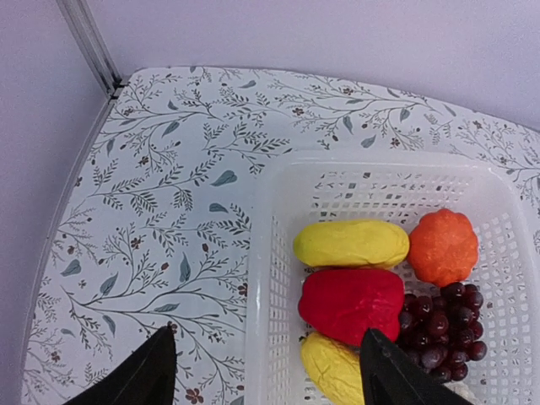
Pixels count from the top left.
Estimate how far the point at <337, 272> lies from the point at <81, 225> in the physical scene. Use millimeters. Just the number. 313
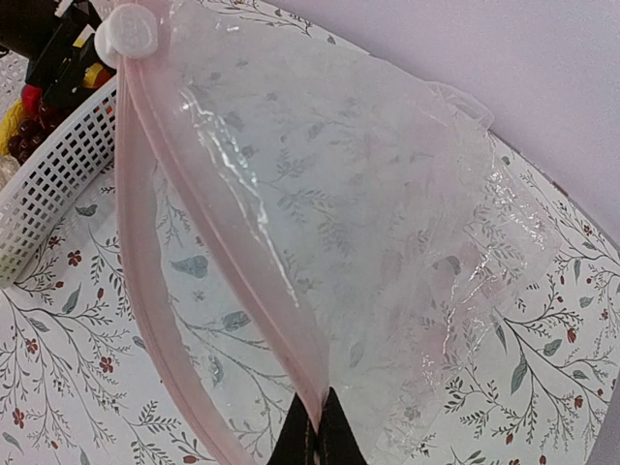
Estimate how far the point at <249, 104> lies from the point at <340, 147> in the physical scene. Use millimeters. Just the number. 113
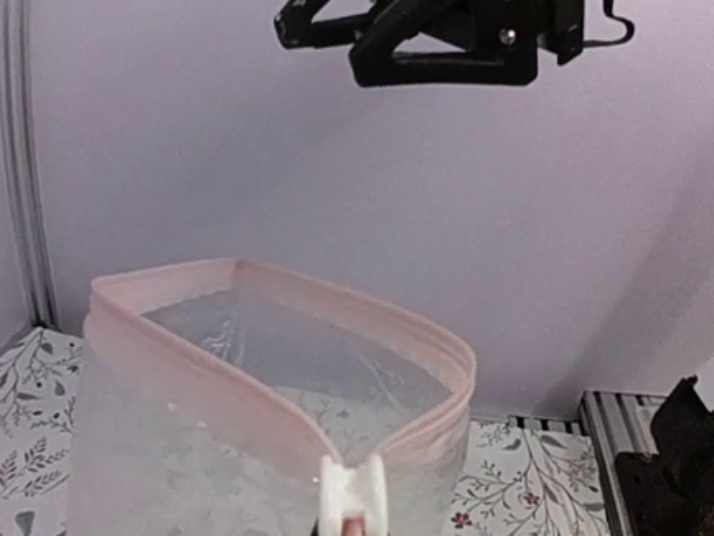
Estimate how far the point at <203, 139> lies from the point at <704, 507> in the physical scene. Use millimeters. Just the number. 607
